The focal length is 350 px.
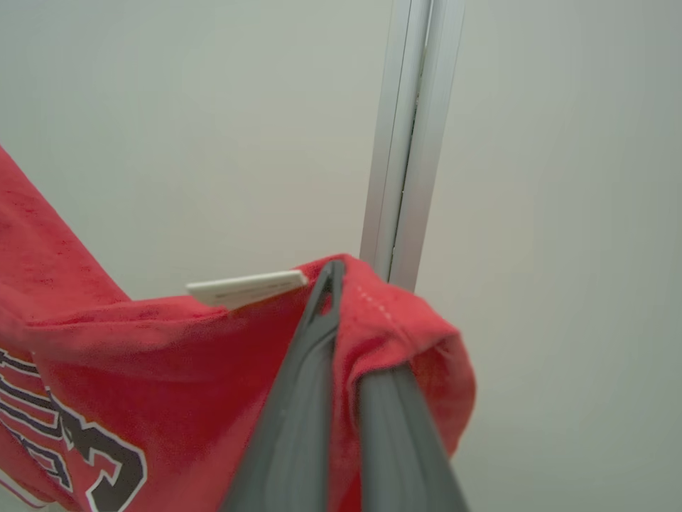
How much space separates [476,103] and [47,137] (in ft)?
2.181

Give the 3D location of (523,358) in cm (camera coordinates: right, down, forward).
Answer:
(19.5, 10.8, 36.3)

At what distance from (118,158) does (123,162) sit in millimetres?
13

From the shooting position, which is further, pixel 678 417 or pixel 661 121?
pixel 678 417

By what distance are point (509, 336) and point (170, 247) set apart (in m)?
0.465

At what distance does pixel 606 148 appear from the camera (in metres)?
0.303

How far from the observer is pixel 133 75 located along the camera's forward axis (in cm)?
48.6

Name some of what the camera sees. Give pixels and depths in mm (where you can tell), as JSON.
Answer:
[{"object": "white tag", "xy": [244, 288]}, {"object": "metal post", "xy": [406, 141], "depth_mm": 373}, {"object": "garment", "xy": [109, 335]}]

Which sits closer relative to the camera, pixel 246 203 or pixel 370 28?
pixel 370 28

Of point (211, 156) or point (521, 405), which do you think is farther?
point (211, 156)

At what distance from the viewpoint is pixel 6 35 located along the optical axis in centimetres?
56.5

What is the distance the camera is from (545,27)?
0.304m

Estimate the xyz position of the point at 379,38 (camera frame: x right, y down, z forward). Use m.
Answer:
(0.041, -0.233, 0.361)

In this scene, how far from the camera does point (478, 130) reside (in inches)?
13.44

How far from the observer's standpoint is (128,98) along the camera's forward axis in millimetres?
495

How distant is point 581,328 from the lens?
0.337m

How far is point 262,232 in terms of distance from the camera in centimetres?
45.1

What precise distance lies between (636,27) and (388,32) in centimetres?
22.5
